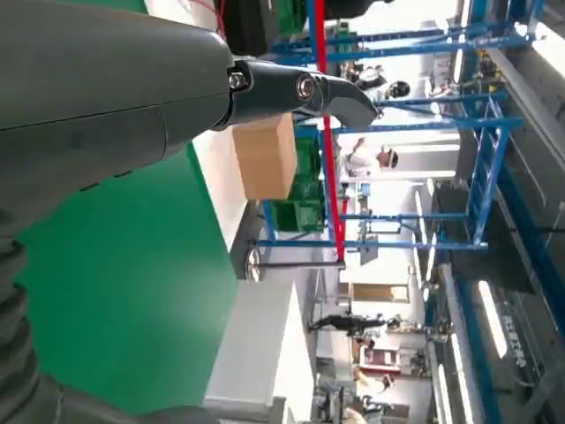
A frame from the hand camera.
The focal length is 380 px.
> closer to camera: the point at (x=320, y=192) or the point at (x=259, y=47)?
The point at (x=259, y=47).
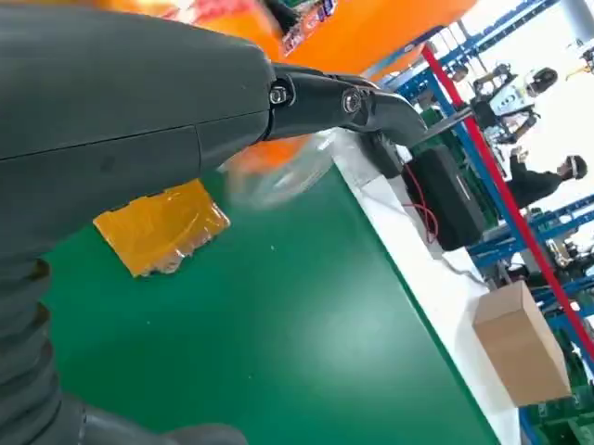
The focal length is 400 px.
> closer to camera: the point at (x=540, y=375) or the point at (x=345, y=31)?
The point at (x=345, y=31).
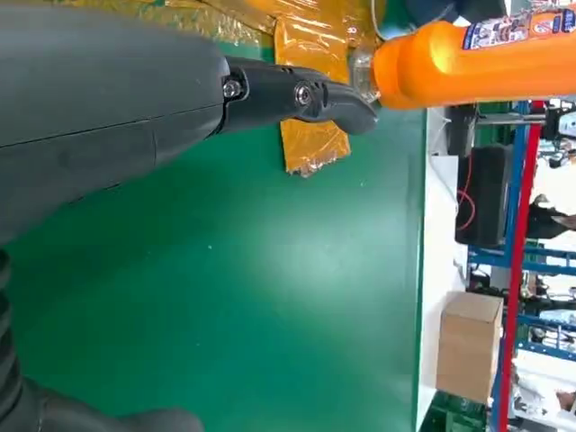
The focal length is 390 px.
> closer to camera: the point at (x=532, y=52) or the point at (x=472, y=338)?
The point at (x=532, y=52).
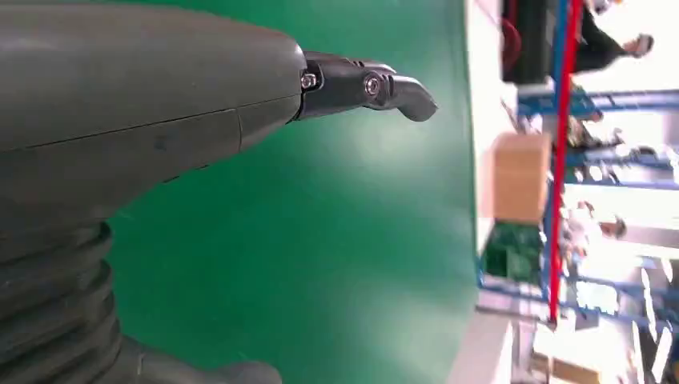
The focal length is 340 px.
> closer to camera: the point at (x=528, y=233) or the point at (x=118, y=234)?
The point at (x=118, y=234).
